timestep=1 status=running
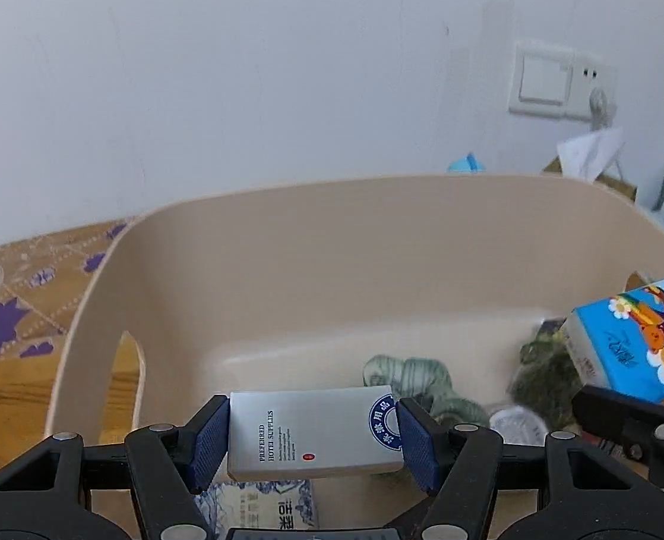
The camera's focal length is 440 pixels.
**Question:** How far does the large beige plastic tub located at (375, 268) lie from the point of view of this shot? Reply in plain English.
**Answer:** Estimated at 268 mm.

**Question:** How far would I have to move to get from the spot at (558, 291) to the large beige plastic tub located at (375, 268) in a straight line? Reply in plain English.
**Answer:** roughly 138 mm

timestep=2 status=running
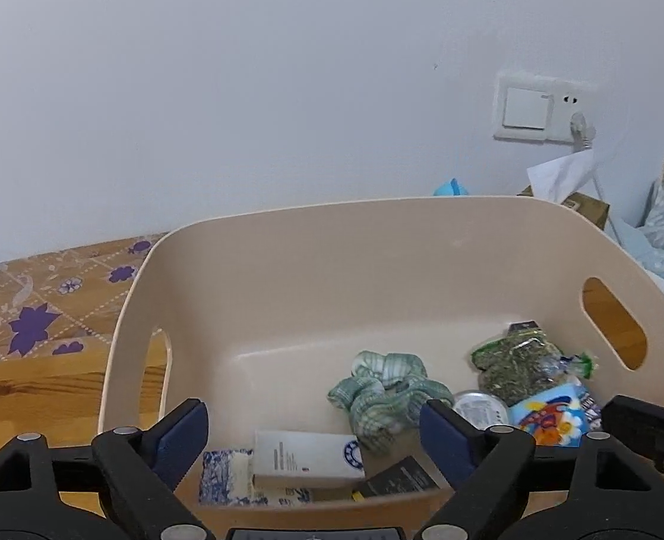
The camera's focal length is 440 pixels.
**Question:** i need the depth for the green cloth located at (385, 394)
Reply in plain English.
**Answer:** 272 mm, roughly.

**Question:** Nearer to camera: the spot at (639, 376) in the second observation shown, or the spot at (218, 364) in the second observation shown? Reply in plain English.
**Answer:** The spot at (639, 376) in the second observation shown is nearer.

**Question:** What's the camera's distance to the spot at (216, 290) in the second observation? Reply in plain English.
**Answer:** I'd estimate 302 mm.

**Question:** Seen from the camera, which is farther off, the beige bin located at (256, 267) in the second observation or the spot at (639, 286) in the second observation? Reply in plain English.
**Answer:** The beige bin located at (256, 267) in the second observation lies farther out.

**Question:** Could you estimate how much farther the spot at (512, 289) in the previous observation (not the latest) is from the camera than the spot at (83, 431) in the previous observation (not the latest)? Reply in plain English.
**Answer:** 165 mm farther.

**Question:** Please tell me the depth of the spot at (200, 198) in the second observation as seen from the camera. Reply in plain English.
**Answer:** That's 504 mm.

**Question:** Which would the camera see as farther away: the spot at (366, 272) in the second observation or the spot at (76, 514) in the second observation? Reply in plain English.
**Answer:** I'd go with the spot at (366, 272) in the second observation.

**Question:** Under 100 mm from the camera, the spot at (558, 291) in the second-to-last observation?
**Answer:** No.

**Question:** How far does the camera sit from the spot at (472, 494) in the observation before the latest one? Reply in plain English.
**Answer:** About 70 mm from the camera.

